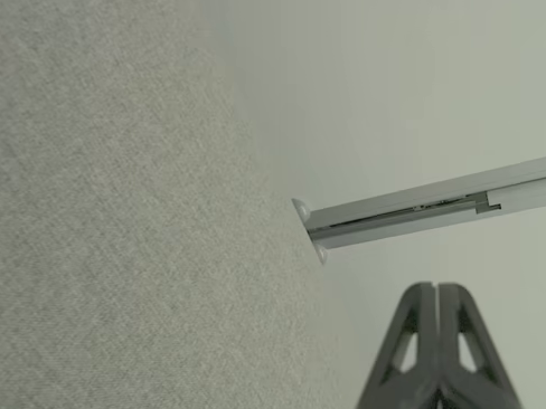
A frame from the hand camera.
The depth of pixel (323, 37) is 672 millimetres.
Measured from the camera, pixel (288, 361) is 329 millimetres away.
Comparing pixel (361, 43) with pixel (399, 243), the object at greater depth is pixel (399, 243).
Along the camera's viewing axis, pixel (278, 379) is 312 millimetres out.
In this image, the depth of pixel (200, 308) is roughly 268 millimetres.
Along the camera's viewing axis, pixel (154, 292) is 245 millimetres out.
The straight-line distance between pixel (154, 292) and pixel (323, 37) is 497 millimetres.
